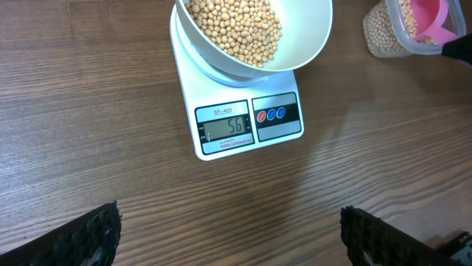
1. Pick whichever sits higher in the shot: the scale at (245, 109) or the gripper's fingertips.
the scale at (245, 109)
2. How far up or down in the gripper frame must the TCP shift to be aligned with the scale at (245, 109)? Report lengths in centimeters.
down: 3.1 cm
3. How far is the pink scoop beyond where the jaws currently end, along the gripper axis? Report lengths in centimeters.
31.9 cm
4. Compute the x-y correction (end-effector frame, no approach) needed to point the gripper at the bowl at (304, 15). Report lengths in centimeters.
right: 8.0 cm, up: 7.4 cm
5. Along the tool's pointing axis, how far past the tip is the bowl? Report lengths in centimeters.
24.2 cm
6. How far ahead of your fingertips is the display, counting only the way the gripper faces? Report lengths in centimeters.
19.0 cm
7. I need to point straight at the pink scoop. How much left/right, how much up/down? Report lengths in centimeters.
right: 29.2 cm, up: 6.6 cm
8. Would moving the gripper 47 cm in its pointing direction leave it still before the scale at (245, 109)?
nope
